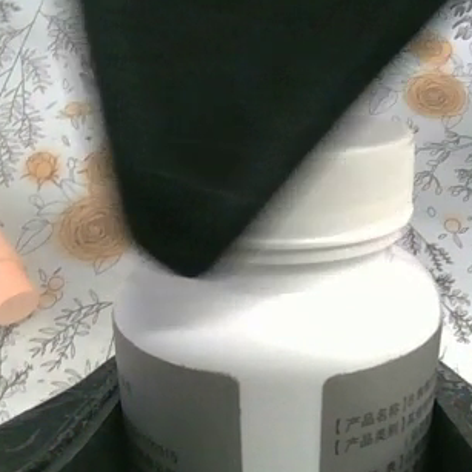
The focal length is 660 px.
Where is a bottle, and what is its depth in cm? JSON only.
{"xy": [277, 351], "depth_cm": 8.0}
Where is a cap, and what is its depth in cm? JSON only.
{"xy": [340, 205], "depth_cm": 8.0}
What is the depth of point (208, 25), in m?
0.06
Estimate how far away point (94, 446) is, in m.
0.09
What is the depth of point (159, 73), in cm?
6.2
